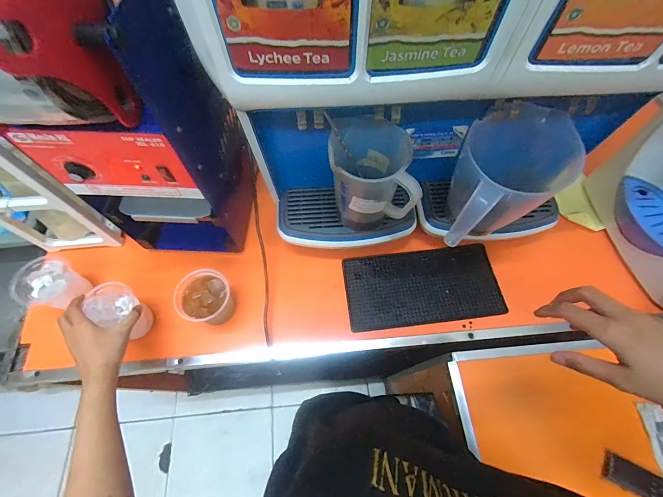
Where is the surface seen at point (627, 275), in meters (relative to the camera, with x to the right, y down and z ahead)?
(0.600, 0.054, 0.643)

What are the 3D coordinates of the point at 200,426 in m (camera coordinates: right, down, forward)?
(-0.535, 0.729, 1.297)

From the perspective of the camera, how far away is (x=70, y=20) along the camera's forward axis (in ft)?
0.88

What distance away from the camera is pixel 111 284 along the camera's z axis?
1.739 feet

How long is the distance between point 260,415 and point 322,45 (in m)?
1.43

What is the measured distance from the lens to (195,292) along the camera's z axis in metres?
0.54

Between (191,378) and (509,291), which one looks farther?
(191,378)

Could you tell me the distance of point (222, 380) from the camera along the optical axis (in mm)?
1244

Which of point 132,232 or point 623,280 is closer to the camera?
point 132,232

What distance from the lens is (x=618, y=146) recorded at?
599 millimetres

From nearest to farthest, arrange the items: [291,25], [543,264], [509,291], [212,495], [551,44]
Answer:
[291,25]
[551,44]
[543,264]
[509,291]
[212,495]

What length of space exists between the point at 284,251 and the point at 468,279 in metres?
0.36

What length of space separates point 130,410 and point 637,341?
1546 millimetres

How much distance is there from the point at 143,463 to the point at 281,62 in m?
1.50

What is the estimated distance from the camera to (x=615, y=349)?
0.899ft

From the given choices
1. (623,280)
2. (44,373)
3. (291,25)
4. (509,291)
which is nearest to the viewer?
(291,25)

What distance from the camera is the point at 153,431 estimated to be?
1.28 metres

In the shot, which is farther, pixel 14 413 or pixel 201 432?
pixel 14 413

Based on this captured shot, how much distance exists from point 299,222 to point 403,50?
36.4 cm

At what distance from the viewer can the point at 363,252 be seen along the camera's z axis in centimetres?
64.7

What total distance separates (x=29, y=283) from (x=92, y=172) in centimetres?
27.4

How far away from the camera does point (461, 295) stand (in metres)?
0.61

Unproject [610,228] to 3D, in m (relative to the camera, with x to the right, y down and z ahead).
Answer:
(0.590, -0.043, 0.671)
